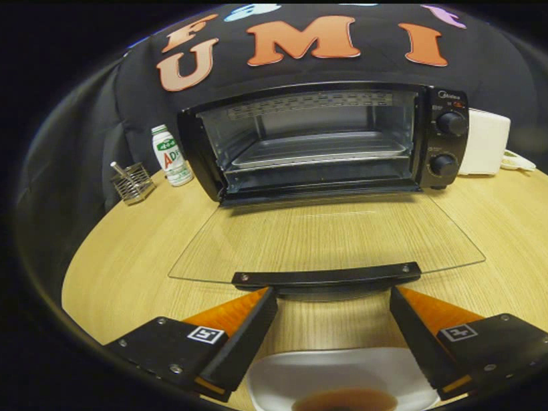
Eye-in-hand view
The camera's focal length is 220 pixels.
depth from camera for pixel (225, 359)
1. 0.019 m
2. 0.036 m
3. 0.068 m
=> 3
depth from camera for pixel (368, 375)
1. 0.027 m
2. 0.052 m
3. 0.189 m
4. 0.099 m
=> 4
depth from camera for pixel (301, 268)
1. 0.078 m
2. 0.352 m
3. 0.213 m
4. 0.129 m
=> 3
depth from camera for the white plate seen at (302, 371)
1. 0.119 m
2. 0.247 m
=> 1
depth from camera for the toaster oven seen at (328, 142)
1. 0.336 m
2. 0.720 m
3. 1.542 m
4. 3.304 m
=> 1
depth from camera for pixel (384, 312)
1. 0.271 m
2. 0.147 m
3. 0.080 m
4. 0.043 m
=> 2
